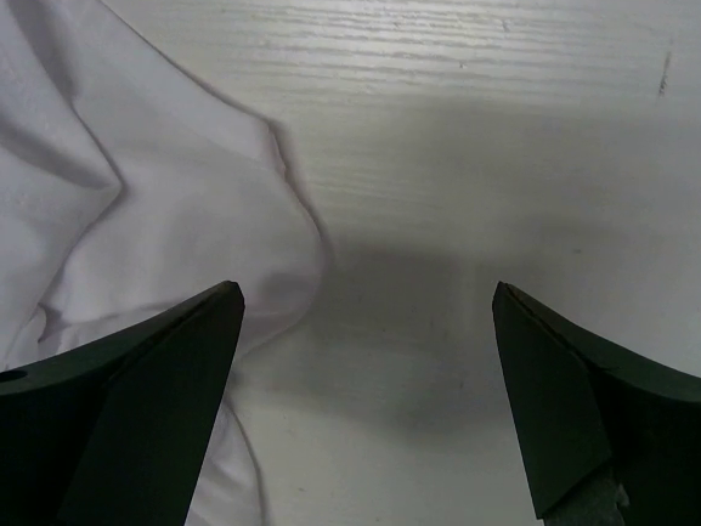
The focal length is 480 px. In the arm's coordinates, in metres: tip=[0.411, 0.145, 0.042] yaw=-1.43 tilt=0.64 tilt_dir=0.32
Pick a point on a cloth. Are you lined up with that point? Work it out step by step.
Cloth: at (145, 192)
Spot straight below the gripper: (380, 266)
Error right in the image ≈ -0.089 m
Error up in the image ≈ 0.026 m
Image right, in the arm's axes = (cos(yaw), sin(yaw)) = (cos(-1.43), sin(-1.43)) = (0.140, -0.990)
Image up, in the arm's axes = (-sin(yaw), cos(yaw)) = (0.990, 0.140)
Move = error right × image right + error up × image up = -0.089 × (0.140, -0.990) + 0.026 × (0.990, 0.140) = (0.013, 0.092) m
Target = tip + move = (0.411, 0.145) + (0.013, 0.092) = (0.424, 0.237) m
Distance to move = √(0.013² + 0.092²) = 0.093 m
Lined up (within 0.02 m)? 0.093 ≥ 0.02, so no
